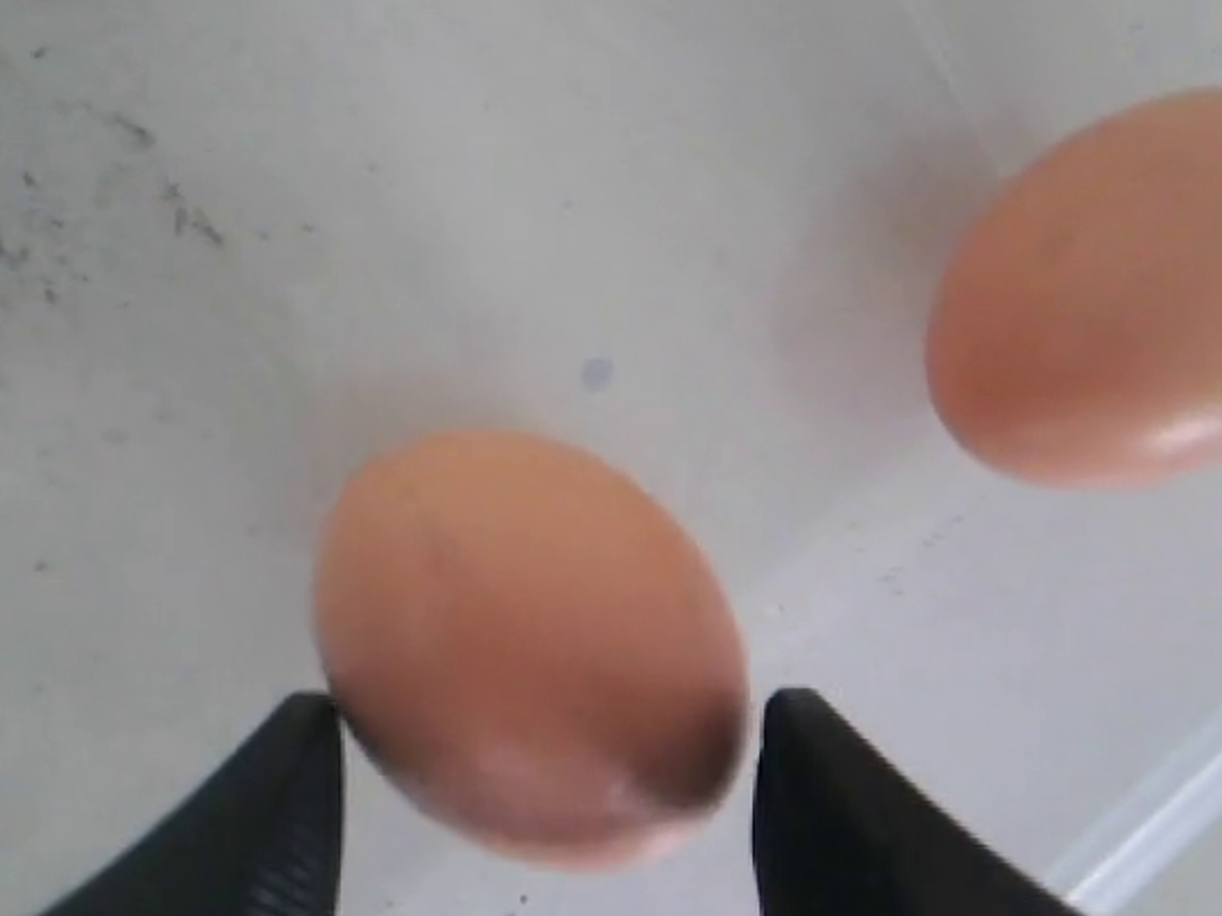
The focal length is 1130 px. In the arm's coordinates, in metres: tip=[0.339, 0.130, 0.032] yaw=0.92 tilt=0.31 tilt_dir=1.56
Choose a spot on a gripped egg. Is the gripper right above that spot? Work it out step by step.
Gripped egg: at (523, 634)
Where the gripper would land: (557, 770)
Error right in the image ≈ -0.007 m
Error up in the image ≈ 0.019 m
Image right, in the arm's axes = (cos(yaw), sin(yaw)) = (cos(0.92), sin(0.92)) = (0.606, 0.796)
Image up, in the arm's axes = (-sin(yaw), cos(yaw)) = (-0.796, 0.606)
Move = error right * image right + error up * image up = -0.007 * (0.606, 0.796) + 0.019 * (-0.796, 0.606) = (-0.019, 0.006) m
Target = tip + move = (0.339, 0.130) + (-0.019, 0.006) = (0.320, 0.136) m
Length of the move = sqrt((-0.019)^2 + 0.006^2) = 0.01992 m
Lined up (within 0.02 m)? 0.01992 < 0.02, so yes
